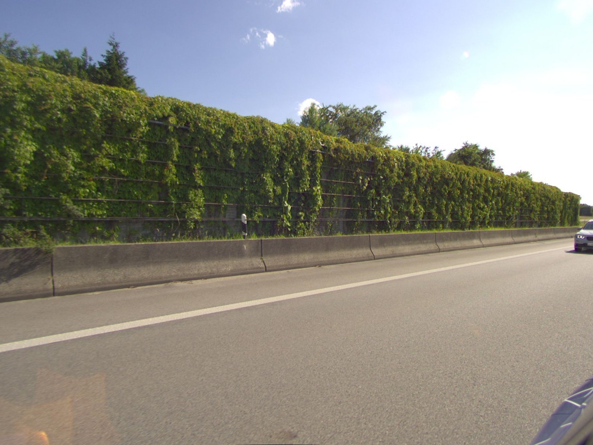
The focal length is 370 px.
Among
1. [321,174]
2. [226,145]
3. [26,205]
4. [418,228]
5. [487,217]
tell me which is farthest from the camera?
[487,217]

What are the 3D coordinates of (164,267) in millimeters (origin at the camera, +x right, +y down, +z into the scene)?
(-2981, 971, 8209)

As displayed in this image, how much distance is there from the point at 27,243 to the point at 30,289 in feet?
6.30

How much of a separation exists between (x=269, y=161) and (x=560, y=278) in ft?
28.3

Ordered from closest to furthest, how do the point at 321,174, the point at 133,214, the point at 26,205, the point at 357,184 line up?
1. the point at 26,205
2. the point at 133,214
3. the point at 321,174
4. the point at 357,184

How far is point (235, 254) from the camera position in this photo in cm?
955

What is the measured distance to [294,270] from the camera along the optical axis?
1049 cm

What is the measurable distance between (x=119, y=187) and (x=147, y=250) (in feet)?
7.43

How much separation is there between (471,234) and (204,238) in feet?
47.3

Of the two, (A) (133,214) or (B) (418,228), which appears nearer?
(A) (133,214)

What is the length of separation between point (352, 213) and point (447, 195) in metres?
7.99

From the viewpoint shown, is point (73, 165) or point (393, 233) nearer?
point (73, 165)

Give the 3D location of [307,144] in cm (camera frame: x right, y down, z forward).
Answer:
(39, -269, 1317)

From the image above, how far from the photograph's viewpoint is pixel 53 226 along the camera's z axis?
823cm

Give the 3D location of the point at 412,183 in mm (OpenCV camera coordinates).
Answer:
(5698, -1864, 18415)

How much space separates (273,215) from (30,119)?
7.25 m

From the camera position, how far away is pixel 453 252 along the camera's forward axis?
16.2m

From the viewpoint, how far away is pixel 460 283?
855cm

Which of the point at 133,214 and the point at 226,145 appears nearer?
the point at 133,214

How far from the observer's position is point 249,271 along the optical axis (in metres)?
9.65

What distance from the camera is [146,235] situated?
983cm

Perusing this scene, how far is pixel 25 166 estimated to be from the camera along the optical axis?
7.66 meters

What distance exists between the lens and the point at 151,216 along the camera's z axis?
9939 mm
